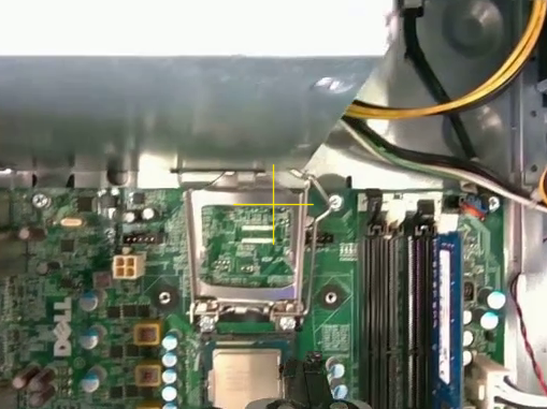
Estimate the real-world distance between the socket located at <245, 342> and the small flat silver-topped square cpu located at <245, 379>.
16 mm
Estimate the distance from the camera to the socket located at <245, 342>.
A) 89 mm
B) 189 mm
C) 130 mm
B
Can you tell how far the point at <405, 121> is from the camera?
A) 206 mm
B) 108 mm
A
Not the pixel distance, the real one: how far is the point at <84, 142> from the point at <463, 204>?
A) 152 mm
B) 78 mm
A
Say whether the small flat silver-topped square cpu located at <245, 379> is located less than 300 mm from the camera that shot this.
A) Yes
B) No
A
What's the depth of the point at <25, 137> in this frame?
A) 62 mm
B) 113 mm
B
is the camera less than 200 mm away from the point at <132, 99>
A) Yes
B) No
A
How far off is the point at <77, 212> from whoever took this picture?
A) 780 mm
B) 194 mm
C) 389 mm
B
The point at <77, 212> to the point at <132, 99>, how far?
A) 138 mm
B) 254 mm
A
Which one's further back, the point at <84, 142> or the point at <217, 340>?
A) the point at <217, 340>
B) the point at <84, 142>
A
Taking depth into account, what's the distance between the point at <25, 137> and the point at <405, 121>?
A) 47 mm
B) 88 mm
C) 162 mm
C
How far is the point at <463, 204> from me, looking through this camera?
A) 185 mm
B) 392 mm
A
